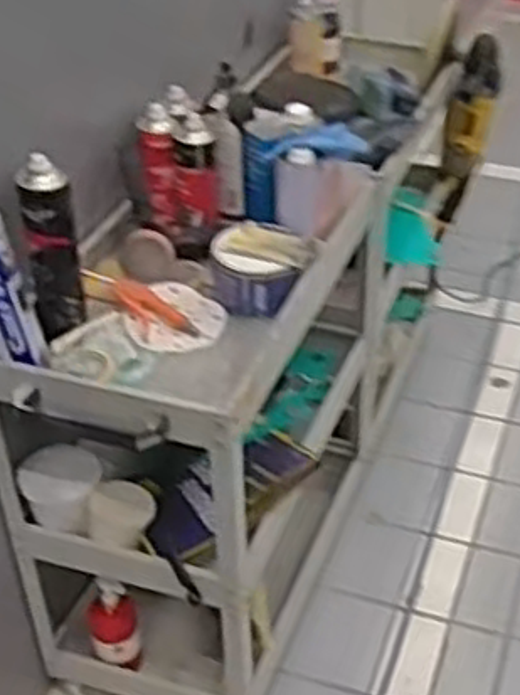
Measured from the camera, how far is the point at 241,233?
4.876 ft

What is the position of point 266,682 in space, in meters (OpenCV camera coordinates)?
(0.010, 0.561, 1.633)

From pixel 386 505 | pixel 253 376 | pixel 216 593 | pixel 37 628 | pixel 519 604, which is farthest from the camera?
pixel 386 505

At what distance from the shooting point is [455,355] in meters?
2.485

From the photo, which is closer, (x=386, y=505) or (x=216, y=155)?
(x=216, y=155)

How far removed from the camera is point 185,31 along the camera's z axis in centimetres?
191.4

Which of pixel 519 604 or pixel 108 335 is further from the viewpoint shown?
pixel 519 604

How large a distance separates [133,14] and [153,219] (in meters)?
0.376

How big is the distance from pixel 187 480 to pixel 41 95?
63.2 centimetres

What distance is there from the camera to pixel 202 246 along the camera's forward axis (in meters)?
1.555

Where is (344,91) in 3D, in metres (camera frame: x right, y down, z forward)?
(0.168, -0.499, 2.008)

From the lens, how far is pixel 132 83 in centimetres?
178.6

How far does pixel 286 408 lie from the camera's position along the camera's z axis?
1761mm

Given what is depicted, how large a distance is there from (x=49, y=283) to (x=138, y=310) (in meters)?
0.142

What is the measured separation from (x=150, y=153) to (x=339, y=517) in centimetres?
79.0

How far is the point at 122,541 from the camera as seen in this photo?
57.44 inches

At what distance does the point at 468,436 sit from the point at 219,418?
3.821 feet

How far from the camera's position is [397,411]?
2.274 m

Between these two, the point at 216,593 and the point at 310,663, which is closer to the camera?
the point at 216,593

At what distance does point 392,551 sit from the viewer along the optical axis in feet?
6.352

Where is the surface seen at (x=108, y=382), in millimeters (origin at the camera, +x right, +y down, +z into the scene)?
(-195, 48, 1319)

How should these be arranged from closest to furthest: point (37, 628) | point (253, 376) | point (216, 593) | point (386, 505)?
point (253, 376) → point (216, 593) → point (37, 628) → point (386, 505)

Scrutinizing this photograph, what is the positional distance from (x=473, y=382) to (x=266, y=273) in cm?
109.5
